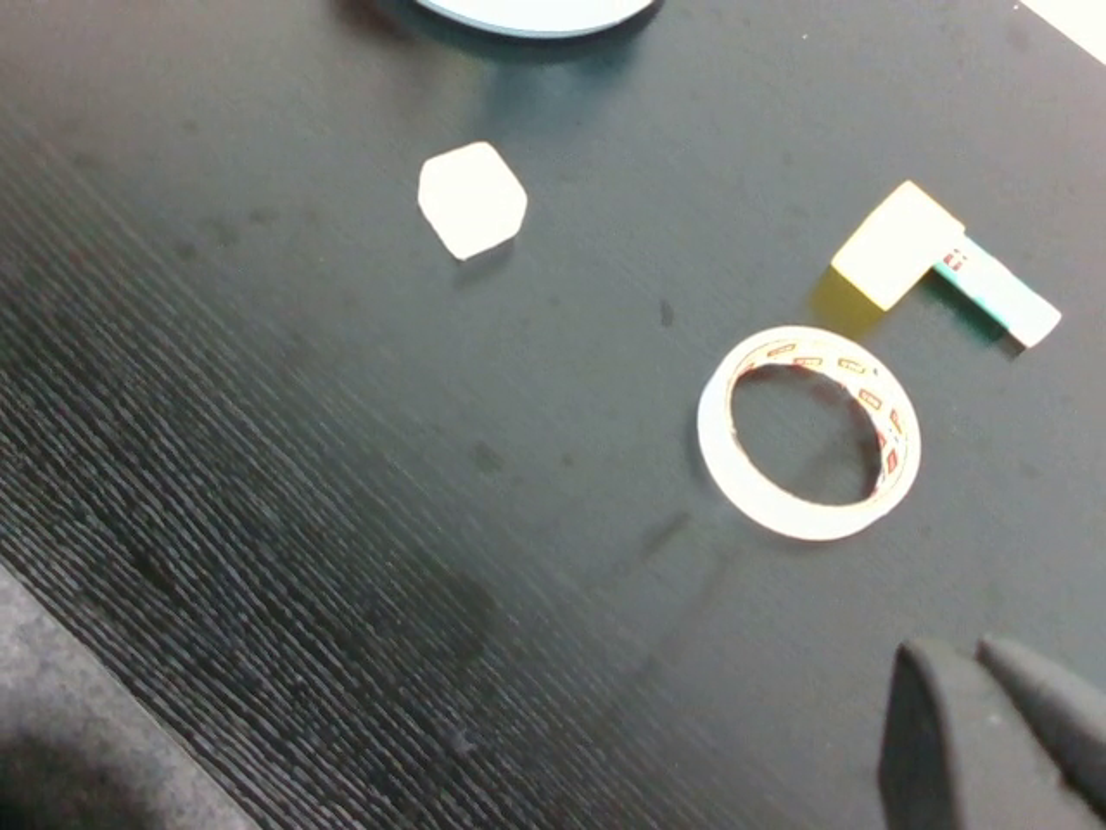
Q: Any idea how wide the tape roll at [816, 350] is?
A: 96 millimetres.
